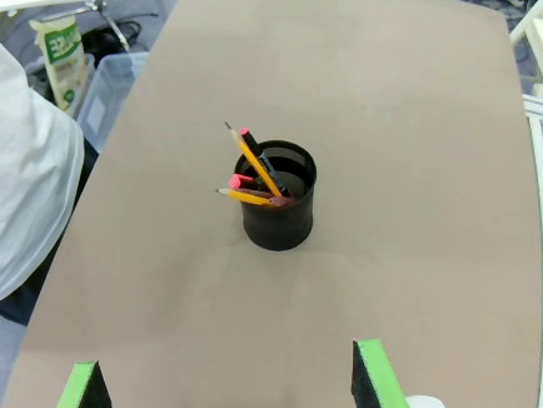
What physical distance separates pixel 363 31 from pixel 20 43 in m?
2.425

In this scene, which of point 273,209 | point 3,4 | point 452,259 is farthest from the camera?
point 3,4

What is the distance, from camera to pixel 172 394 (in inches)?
17.43

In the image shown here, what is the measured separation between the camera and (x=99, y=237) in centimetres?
53.8

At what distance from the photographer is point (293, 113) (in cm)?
62.1

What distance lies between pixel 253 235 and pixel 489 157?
344mm

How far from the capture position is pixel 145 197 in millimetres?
564

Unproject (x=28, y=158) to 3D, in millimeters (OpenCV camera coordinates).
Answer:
(-338, -69, 571)

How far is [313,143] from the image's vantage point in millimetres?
595

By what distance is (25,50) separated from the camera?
229.0 cm

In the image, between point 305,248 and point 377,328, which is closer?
point 377,328

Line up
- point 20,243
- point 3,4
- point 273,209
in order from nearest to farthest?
point 273,209 → point 20,243 → point 3,4

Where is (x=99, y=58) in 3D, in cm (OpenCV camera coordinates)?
(-84.7, -74.8, 209.6)

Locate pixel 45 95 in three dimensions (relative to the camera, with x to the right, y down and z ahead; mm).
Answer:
(-942, -474, 1721)

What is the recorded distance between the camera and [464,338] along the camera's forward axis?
46.1 cm

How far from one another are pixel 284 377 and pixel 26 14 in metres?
2.959

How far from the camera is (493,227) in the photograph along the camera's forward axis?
20.70 inches

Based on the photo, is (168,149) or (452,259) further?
(168,149)

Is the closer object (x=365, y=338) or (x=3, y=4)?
(x=365, y=338)

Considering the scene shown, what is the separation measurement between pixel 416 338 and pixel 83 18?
2.556 metres

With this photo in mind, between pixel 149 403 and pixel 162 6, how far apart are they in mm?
1104

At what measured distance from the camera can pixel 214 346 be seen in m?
0.469

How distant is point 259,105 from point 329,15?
0.781ft
